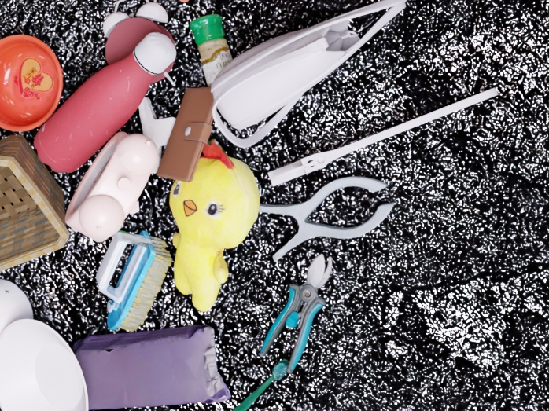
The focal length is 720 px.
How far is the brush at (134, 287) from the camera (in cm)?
92.1
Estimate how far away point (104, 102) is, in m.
0.862
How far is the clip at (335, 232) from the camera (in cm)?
87.7
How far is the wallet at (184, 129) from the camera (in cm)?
88.8
